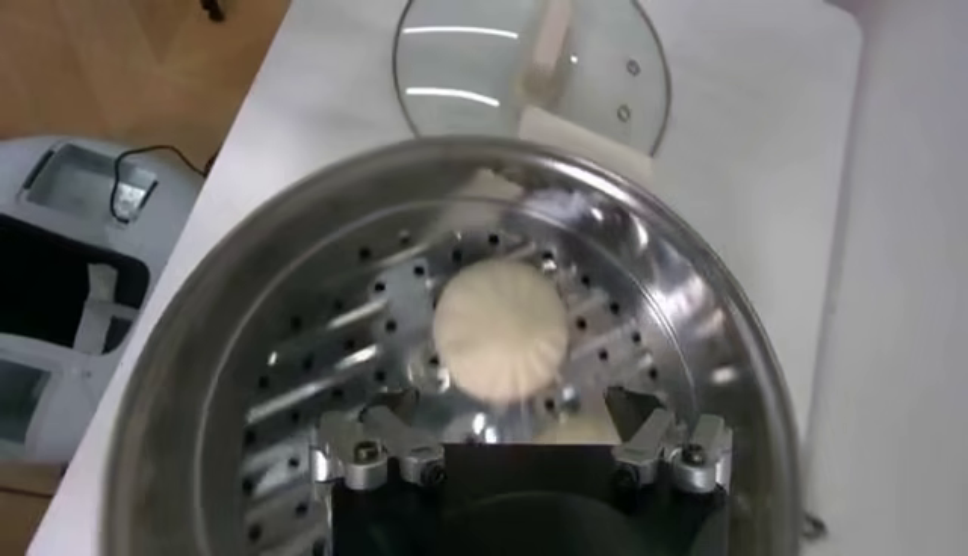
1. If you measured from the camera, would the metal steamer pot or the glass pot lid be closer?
The metal steamer pot.
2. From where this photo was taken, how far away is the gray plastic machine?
80 centimeters.
